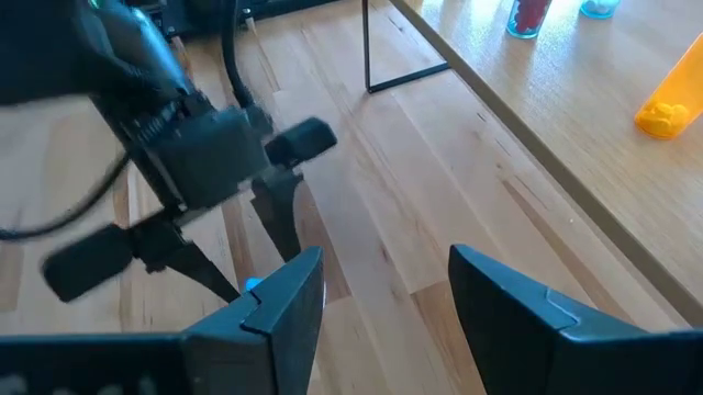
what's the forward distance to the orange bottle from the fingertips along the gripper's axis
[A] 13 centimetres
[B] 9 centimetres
[B] 9 centimetres
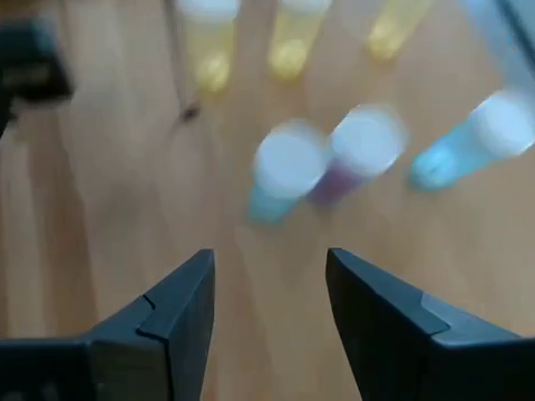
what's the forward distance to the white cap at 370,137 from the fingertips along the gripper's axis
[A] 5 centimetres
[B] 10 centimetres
[A] 5 centimetres
